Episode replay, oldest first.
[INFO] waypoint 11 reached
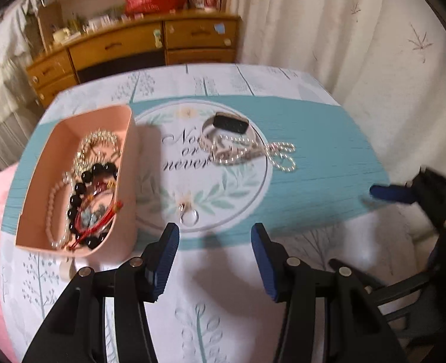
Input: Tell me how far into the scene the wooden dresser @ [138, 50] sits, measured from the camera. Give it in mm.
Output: 625
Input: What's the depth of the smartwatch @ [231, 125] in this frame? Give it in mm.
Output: 222
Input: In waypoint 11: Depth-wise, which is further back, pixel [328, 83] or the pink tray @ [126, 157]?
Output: pixel [328, 83]
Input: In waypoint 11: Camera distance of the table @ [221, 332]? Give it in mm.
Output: 118
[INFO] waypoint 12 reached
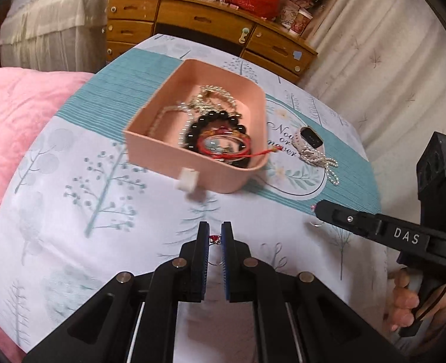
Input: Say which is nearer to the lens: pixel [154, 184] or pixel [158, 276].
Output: pixel [158, 276]
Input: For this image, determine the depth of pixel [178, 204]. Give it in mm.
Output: 174
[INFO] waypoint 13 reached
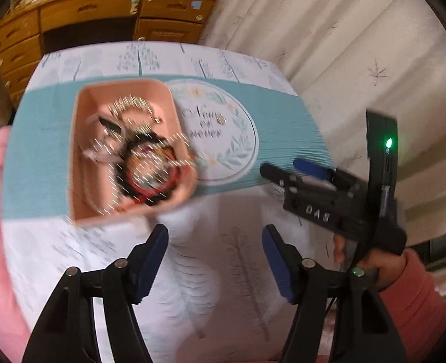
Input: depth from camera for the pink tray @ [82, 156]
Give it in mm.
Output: 166
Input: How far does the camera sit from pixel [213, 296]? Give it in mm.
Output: 196
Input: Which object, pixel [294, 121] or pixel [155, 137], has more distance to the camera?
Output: pixel [294, 121]
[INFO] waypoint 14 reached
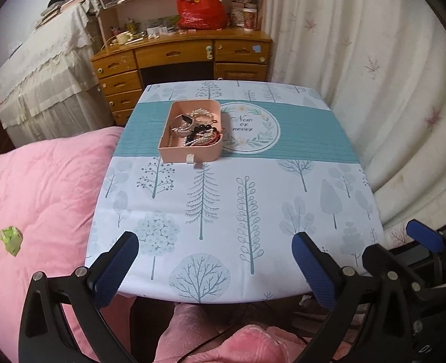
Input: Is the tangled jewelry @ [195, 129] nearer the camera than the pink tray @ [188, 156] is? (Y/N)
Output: N
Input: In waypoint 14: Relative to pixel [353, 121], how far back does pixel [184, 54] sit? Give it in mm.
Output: 461
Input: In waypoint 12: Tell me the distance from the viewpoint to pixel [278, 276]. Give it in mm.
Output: 70
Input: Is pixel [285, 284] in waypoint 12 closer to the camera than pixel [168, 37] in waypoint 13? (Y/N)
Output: Y
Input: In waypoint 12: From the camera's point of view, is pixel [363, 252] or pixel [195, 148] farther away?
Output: pixel [363, 252]
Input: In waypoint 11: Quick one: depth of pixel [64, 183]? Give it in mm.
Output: 166
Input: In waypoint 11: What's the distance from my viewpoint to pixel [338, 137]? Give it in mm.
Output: 262
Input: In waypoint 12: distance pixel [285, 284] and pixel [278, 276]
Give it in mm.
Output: 5
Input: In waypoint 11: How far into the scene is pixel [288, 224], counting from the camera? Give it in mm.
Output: 177
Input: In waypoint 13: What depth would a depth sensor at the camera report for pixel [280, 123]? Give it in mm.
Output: 370
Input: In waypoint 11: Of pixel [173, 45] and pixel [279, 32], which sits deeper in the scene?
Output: pixel [173, 45]
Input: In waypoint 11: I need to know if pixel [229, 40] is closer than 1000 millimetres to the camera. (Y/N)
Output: Y
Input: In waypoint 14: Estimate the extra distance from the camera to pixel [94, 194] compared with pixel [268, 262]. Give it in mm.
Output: 217
